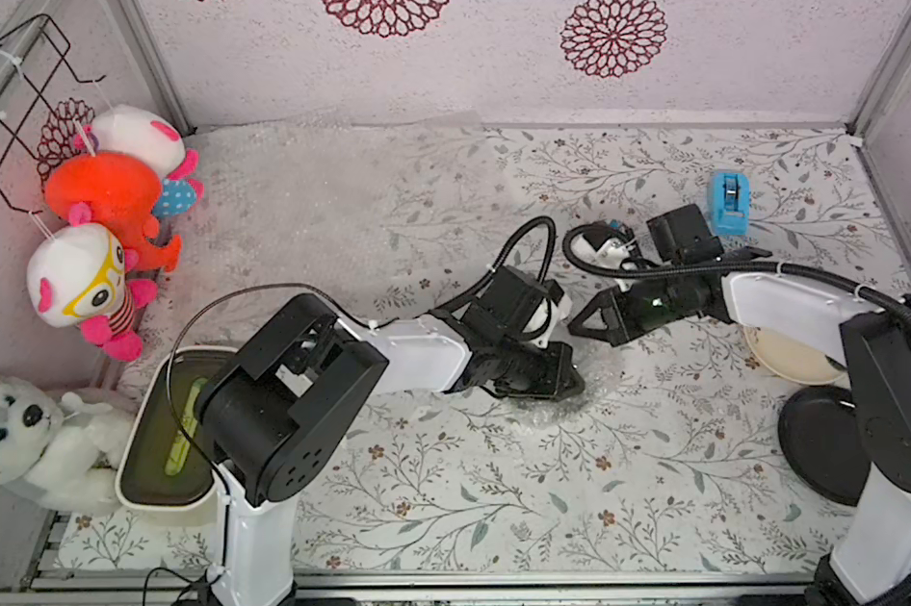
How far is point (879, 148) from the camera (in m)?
1.255
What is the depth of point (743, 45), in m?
1.167
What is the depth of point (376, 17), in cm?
111.5
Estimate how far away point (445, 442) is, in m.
0.896
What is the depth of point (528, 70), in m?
1.206
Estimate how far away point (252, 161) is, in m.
1.196
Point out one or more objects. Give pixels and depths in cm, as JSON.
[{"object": "white pink plush toy", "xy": [143, 134], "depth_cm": 96.1}, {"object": "red orange plush toy", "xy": [115, 191], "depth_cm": 91.2}, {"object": "grey husky plush toy", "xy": [63, 452], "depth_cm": 77.2}, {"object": "white plush doll yellow glasses", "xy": [76, 275], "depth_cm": 81.4}]
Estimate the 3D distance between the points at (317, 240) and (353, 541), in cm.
43.5
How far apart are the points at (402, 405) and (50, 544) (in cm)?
43.3
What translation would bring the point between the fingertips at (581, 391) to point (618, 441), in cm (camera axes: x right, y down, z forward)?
4.4, 5.5, -2.5
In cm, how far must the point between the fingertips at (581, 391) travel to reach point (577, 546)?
18.2
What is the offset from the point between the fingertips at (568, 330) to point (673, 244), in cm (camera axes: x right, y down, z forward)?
10.5, -11.8, -11.9
